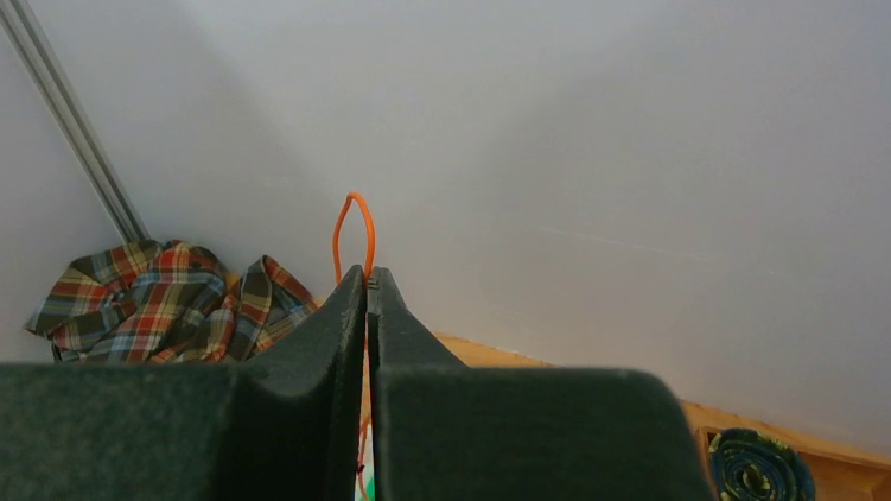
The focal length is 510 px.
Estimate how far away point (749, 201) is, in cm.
45.0
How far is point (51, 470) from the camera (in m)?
0.030
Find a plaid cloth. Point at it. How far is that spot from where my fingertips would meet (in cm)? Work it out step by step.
Where the fingertips would meet: at (371, 280), depth ≈ 14.9 cm
Plaid cloth: at (146, 304), depth ≈ 75.8 cm
Ahead = object depth - fingertip depth = 75.8 - 14.9 = 60.9 cm
Right of the fingertips ≈ -36.0 cm
Down from the fingertips ≈ 11.7 cm
Straight-line distance = √(ahead² + right² + down²) = √(60.9² + (-36.0)² + 11.7²) = 71.7 cm
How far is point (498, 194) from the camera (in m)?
0.555
